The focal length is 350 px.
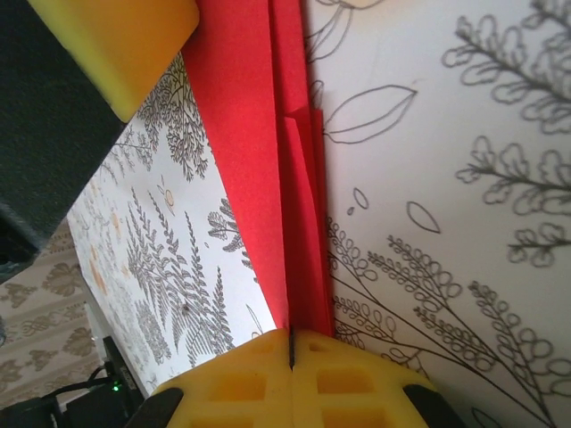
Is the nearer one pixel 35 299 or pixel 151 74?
pixel 151 74

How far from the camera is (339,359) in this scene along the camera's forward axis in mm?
72

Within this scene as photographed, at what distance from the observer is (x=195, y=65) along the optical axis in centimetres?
9.7

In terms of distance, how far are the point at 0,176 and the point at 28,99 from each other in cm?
1.6

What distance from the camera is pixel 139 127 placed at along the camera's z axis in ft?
0.524

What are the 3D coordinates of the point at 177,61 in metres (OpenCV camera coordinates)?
(-0.036, -0.050, 0.113)

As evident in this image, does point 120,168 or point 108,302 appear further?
point 108,302

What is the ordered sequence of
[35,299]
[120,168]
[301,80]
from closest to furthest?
[301,80] < [120,168] < [35,299]

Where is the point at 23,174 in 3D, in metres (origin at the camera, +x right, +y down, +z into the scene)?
(-0.054, -0.008, 0.070)

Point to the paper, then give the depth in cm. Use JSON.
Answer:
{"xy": [241, 134], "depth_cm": 9.1}

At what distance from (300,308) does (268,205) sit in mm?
28

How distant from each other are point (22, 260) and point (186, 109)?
66 mm

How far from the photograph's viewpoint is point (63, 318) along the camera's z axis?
0.646 m

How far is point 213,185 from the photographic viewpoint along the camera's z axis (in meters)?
0.116

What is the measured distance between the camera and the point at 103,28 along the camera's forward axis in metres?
0.067

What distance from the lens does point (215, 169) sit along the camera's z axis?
11.2 cm

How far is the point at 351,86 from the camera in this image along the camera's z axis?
0.063m

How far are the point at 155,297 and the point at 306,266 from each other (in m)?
0.164
